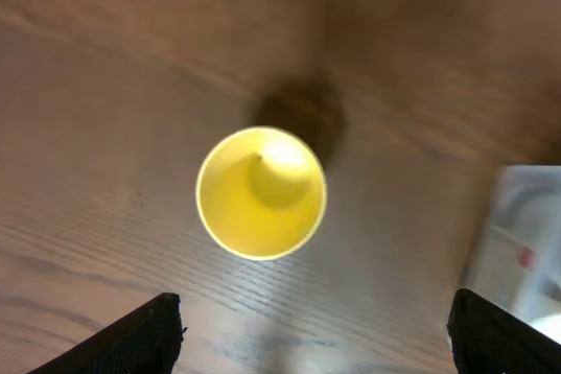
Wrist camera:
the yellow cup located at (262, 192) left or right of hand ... Left
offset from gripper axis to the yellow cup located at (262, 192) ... 38 mm to the left; 54 mm down
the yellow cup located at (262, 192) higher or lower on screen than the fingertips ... Higher
